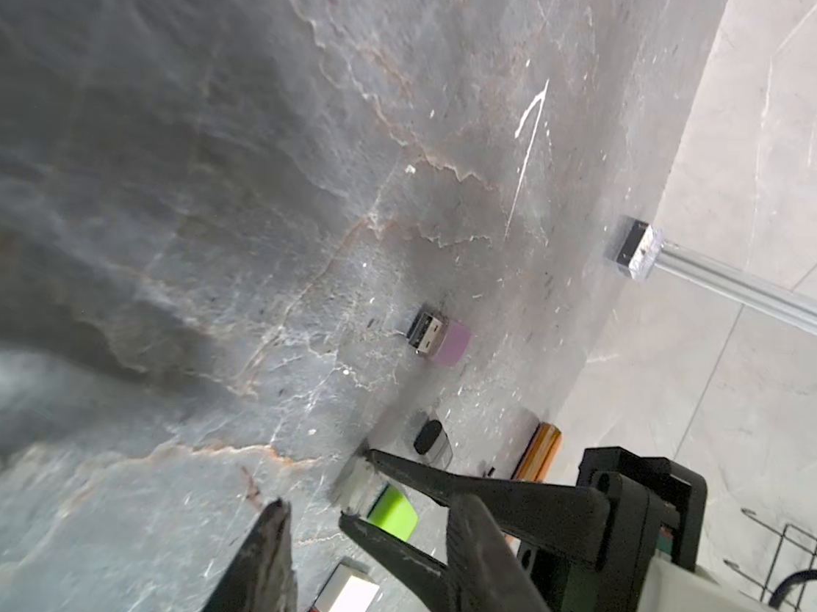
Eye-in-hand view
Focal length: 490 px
sensor-to-held cover @ 350,480 distance: 18.4cm.
the usb drive @ 440,337 horizontal side vs hand: Right.
fingers to the usb drive @ 440,337 forward along the tool axis: 8.7cm.
hand lateral shift for the held cover @ 350,480: 0.8cm left.
